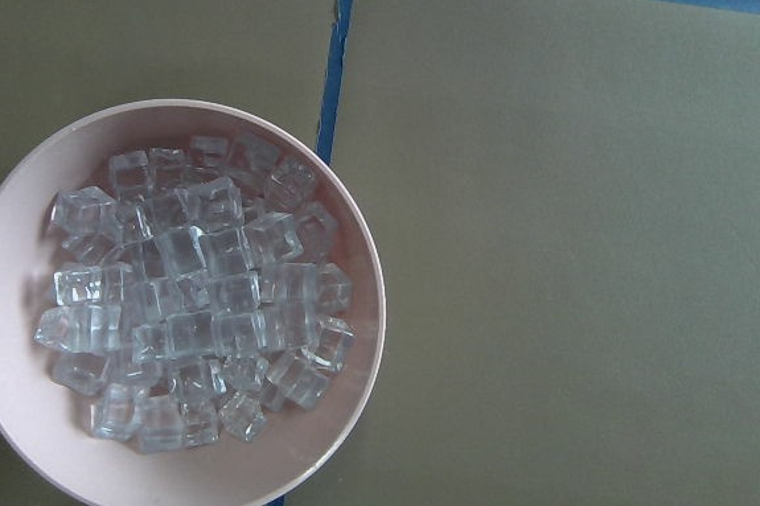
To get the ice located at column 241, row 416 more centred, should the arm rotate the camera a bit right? no
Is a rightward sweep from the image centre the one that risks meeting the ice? no
